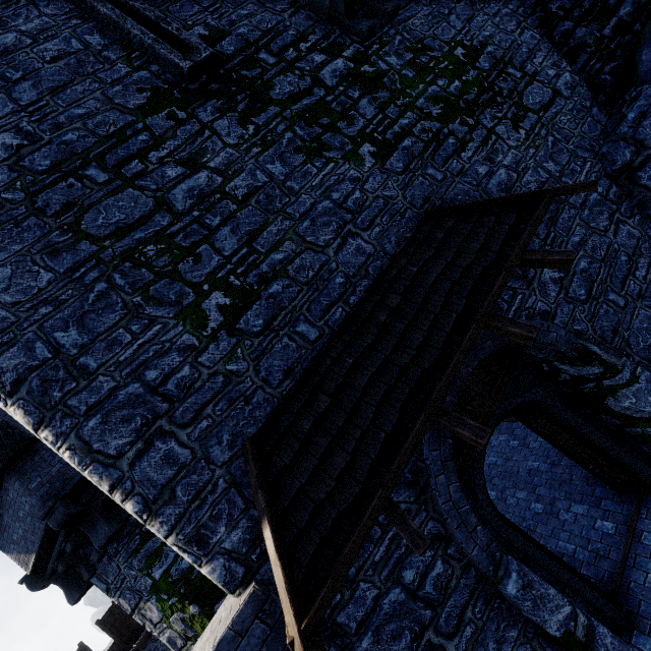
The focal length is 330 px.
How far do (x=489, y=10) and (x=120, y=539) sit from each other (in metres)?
14.3

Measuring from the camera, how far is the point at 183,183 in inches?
181

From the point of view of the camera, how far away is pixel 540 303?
493 cm

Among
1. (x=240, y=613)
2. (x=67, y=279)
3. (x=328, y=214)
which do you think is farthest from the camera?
(x=328, y=214)

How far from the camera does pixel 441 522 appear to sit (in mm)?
3750

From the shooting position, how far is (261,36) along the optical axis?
18.9 feet

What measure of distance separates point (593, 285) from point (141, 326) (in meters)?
6.65

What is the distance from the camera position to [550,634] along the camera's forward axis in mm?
3430

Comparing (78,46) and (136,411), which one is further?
(78,46)

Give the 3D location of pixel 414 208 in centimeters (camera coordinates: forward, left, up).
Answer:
(511, -140, 185)

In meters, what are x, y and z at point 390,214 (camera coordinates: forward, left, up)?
(5.00, -0.99, 1.71)

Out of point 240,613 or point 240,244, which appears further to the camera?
point 240,244

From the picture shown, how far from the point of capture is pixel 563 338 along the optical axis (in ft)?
15.3

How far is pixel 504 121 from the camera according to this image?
609 centimetres

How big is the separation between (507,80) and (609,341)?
5.39 m

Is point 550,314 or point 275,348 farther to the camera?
point 550,314

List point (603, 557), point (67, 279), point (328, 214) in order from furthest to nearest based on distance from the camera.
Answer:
point (603, 557) > point (328, 214) > point (67, 279)

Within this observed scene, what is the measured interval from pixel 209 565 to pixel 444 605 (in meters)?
2.54

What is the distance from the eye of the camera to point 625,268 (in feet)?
17.8

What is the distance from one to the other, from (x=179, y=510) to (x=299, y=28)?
25.9 feet

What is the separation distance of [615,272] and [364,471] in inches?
214

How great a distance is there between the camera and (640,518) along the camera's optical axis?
511 centimetres

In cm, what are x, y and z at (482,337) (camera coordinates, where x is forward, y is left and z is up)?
(445, -215, -16)
